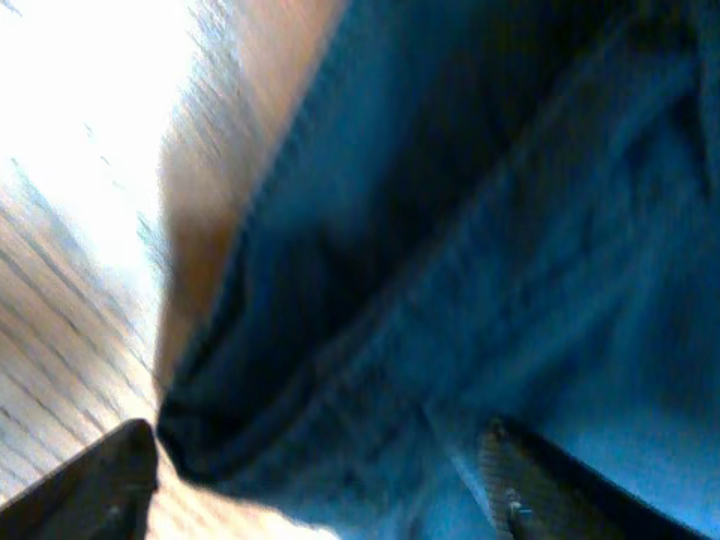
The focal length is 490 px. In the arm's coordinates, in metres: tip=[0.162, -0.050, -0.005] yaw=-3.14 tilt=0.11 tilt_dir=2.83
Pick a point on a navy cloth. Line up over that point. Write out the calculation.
Navy cloth: pixel (515, 252)
Going straight down, the gripper lands at: (315, 443)
Error right in the picture ~ 0.035 m
Error up in the picture ~ 0.039 m
Picture right, in the arm's axes = (cos(yaw), sin(yaw)) = (cos(-3.14), sin(-3.14)) = (-1.000, -0.002)
Picture up, in the arm's axes = (-sin(yaw), cos(yaw)) = (0.002, -1.000)
Move = error right * picture right + error up * picture up = 0.035 * (-1.000, -0.002) + 0.039 * (0.002, -1.000) = (-0.035, -0.039) m
Goal = tip + move = (0.162, -0.050) + (-0.035, -0.039) = (0.127, -0.089) m
Length of the move = sqrt((-0.035)**2 + (-0.039)**2) = 0.052 m
Lined up to begin with (within 0.02 m)? 0.052 >= 0.02, so no
